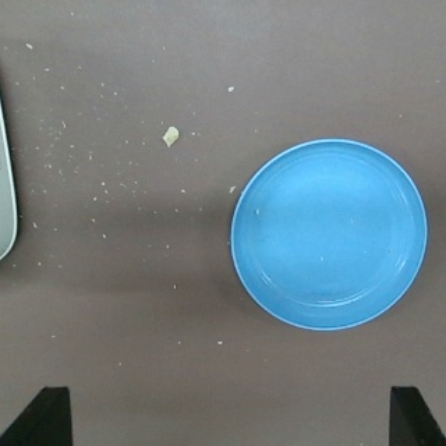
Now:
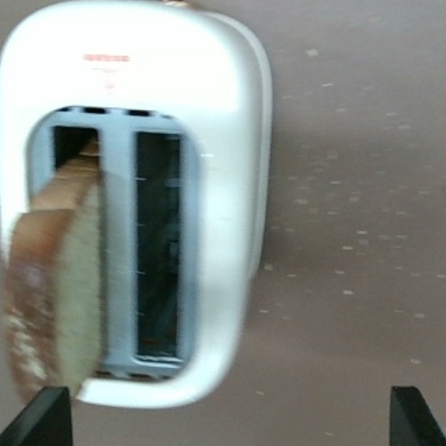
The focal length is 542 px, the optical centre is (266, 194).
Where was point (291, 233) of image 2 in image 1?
[47, 193]
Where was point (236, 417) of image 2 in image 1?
[39, 362]
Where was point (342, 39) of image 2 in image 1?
[51, 32]
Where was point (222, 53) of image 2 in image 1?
out of view
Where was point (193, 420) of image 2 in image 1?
[3, 371]
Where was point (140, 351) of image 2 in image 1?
out of view
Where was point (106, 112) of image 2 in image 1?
out of view
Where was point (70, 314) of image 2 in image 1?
out of view
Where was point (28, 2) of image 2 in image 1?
out of view
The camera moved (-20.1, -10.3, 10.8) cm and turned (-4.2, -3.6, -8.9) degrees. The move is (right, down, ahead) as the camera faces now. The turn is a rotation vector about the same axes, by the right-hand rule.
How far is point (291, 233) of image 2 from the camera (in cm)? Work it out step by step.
Same point in image 1: (47, 193)
Lens distortion: small
With the camera's turn undone = (47, 193) rotated by (4.2, 3.6, 8.9) degrees = (90, 123)
Disparity in x = 90 - 291 = -201 px
Pixels from centre = 90 - 266 = -176 px
Depth = (focal length · move right - pixels from centre · move ahead) / disparity = (542 · (-20.1) - (-176) · 10.8) / (-201) = (-10894.2 - (-1900.8)) / (-201) = -8993.4 / (-201) = 44.7 cm
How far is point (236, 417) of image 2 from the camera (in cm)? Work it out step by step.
Same point in image 1: (39, 362)
Lens distortion: small
With the camera's turn undone = (39, 362) rotated by (4.2, 3.6, 8.9) degrees = (62, 283)
Disparity in x = 62 - 236 = -174 px
Pixels from centre = 62 - 266 = -204 px
Depth = (focal length · move right - pixels from centre · move ahead) / disparity = (542 · (-20.1) - (-204) · 10.8) / (-174) = (-10894.2 - (-2203.2)) / (-174) = -8691 / (-174) = 49.9 cm
